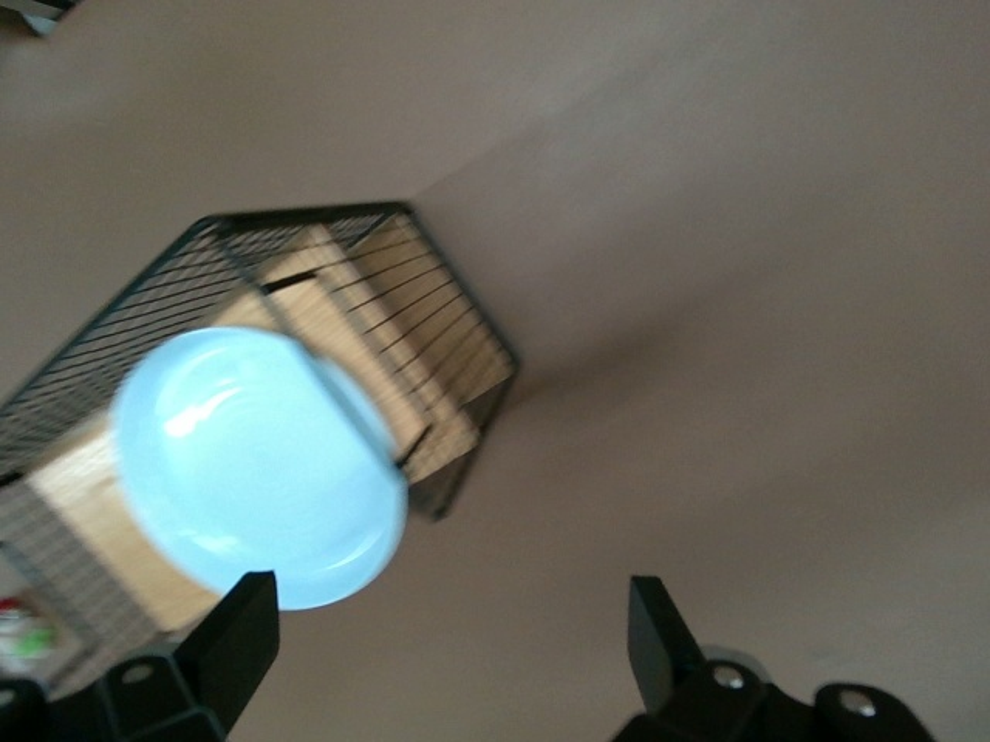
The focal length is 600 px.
Compute the depth of the plate at (x=256, y=464) in camera coordinates. Use inches. Number only. -> 13.8
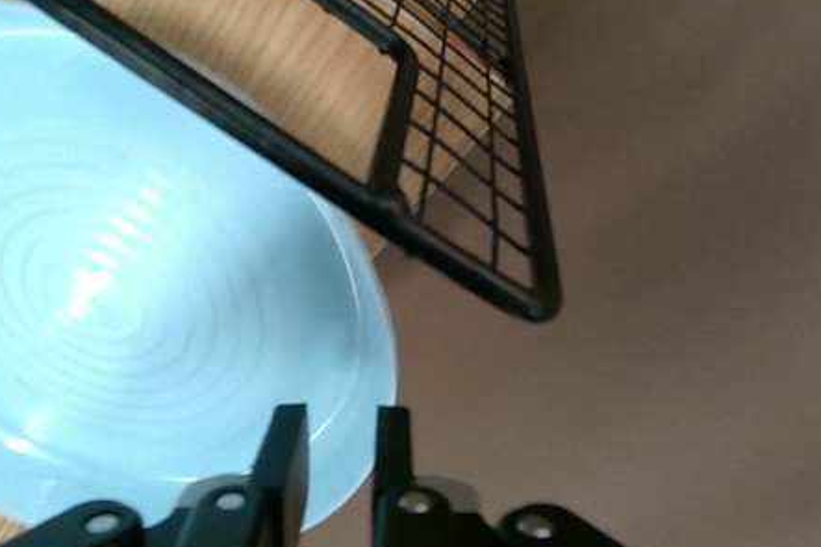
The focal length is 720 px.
Compute the depth of the plate at (x=65, y=292) in camera coordinates. Use inches. Number only. -> 7.8
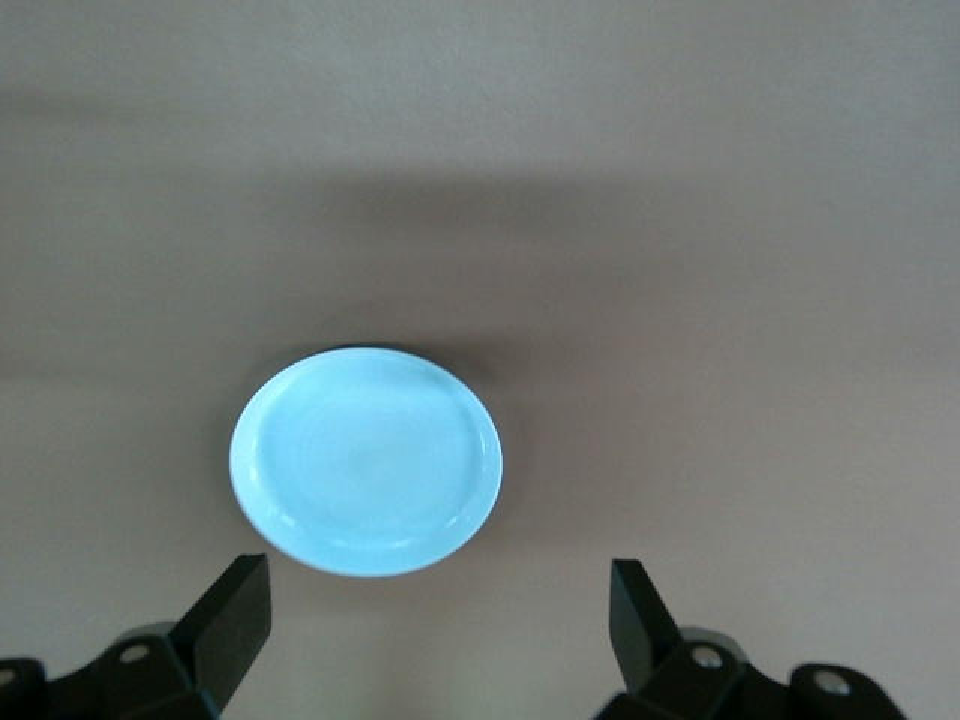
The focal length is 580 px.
Compute the depth of the plate at (x=368, y=461) in camera coordinates. Use inches. Number only. -> 16.4
